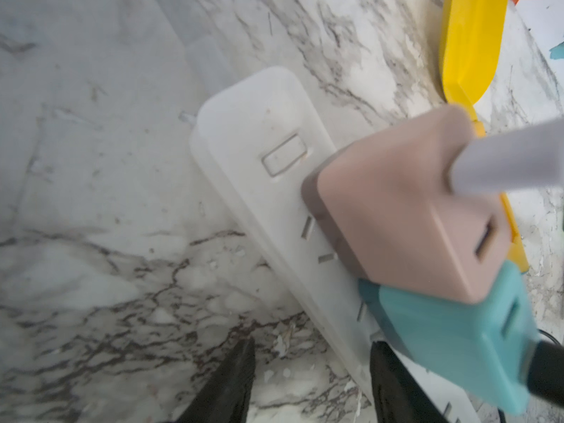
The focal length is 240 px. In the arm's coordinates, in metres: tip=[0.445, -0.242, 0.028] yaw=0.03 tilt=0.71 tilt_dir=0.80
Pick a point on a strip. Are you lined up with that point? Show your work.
Strip: at (260, 146)
Going straight down, the gripper lands at: (292, 334)
Error right in the picture ≈ -0.017 m
Error up in the picture ≈ 0.077 m
Picture right, in the arm's axes = (cos(yaw), sin(yaw)) = (cos(0.03), sin(0.03)) = (1.000, 0.030)
Picture up, in the arm's axes = (-sin(yaw), cos(yaw)) = (-0.030, 1.000)
Move = error right × picture right + error up × picture up = -0.017 × (1.000, 0.030) + 0.077 × (-0.030, 1.000) = (-0.019, 0.076) m
New position = tip + move = (0.445, -0.242) + (-0.019, 0.076) = (0.426, -0.166) m
Distance to move = √((-0.019)² + 0.076²) = 0.078 m
Lined up (within 0.02 m)? 0.078 ≥ 0.02, so no
